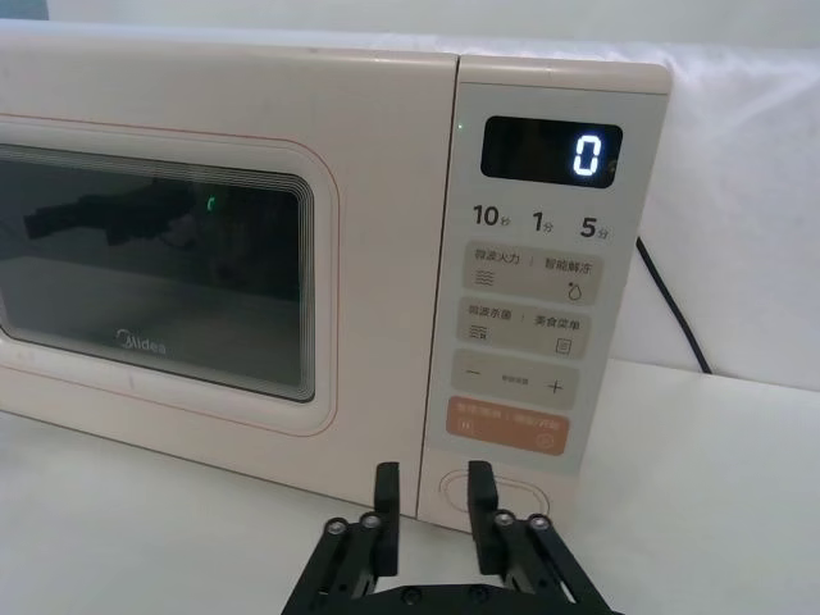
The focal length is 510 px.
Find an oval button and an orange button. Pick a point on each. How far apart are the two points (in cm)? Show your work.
Oval button: at (518, 497), depth ≈ 26.3 cm
Orange button: at (508, 427), depth ≈ 24.9 cm
Difference in the image plane ≈ 4.1 cm
Depth difference = 26.3 - 24.9 = 1.4 cm
Distance = sqrt(difference in the image plane^2 + depth difference^2) = sqrt(4.1^2 + 1.4^2) = 4.3 cm
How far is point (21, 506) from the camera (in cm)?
29.7
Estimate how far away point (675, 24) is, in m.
0.522
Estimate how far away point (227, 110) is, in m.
0.230
